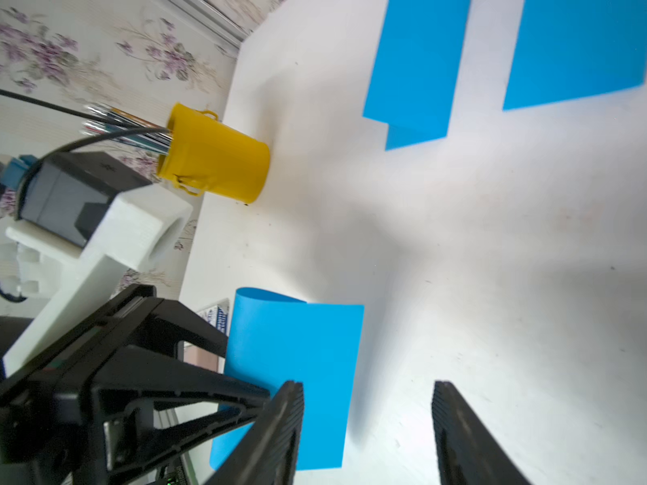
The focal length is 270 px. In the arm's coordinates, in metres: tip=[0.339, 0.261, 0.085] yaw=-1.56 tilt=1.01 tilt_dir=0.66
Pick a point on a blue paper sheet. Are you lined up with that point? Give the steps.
Blue paper sheet: pixel (584, 43)
Spot straight below the gripper: (468, 368)
Gap right in the picture ≈ 0.080 m
Gap up in the picture ≈ 0.156 m
Picture right, in the arm's axes = (cos(yaw), sin(yaw)) = (cos(-1.56), sin(-1.56)) = (0.011, -1.000)
Picture up, in the arm's axes = (-sin(yaw), cos(yaw)) = (1.000, 0.011)
Move = gap right · picture right + gap up · picture up = 0.080 · (0.011, -1.000) + 0.156 · (1.000, 0.011) = (0.157, -0.078) m
New position = tip + move = (0.339, 0.261) + (0.157, -0.078) = (0.496, 0.183) m
Length of the move = √(0.157² + (-0.078)²) = 0.175 m
Lined up (within 0.02 m)? 0.175 ≥ 0.02, so no
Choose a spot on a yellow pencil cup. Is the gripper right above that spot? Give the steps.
Yellow pencil cup: pixel (218, 160)
Spot straight below the gripper: (468, 368)
Gap right in the picture ≈ -0.274 m
Gap up in the picture ≈ 0.208 m
Picture right, in the arm's axes = (cos(yaw), sin(yaw)) = (cos(-1.56), sin(-1.56)) = (0.011, -1.000)
Picture up, in the arm's axes = (-sin(yaw), cos(yaw)) = (1.000, 0.011)
Move = gap right · picture right + gap up · picture up = -0.274 · (0.011, -1.000) + 0.208 · (1.000, 0.011) = (0.205, 0.276) m
New position = tip + move = (0.339, 0.261) + (0.205, 0.276) = (0.544, 0.537) m
Length of the move = √(0.205² + 0.276²) = 0.344 m
Lined up (within 0.02 m)? 0.344 ≥ 0.02, so no
